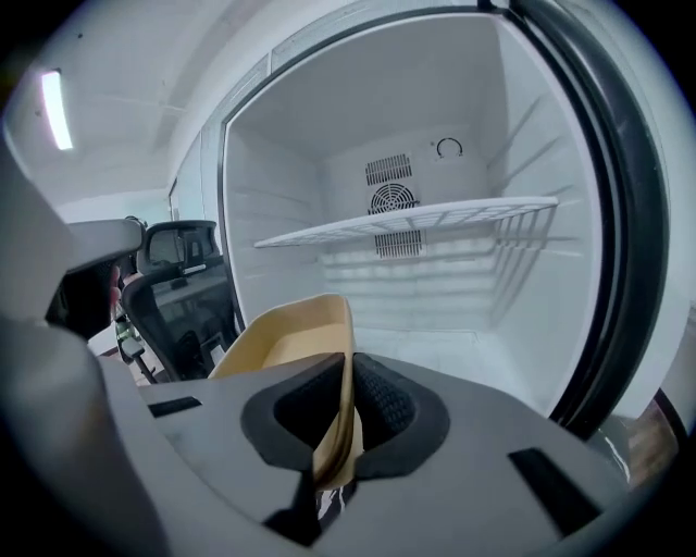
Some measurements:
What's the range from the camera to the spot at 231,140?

about 17.3 centimeters

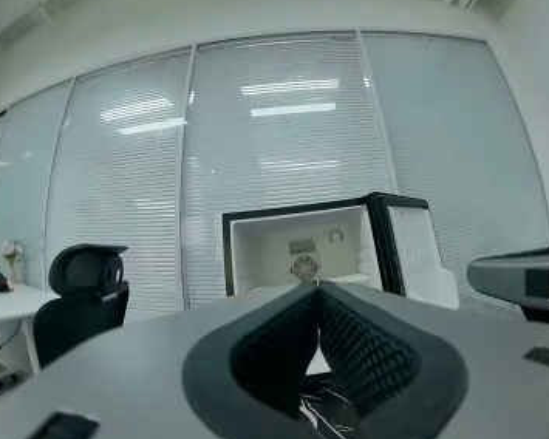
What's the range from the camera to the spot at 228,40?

about 122.7 centimeters

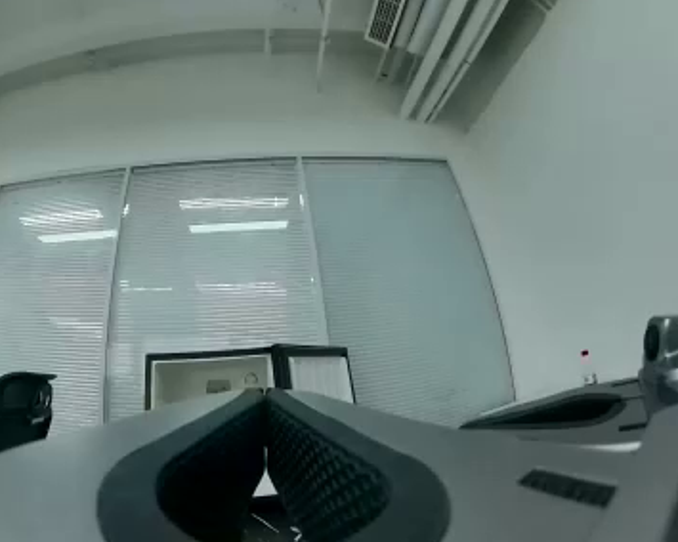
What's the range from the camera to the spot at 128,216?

about 133.0 centimeters

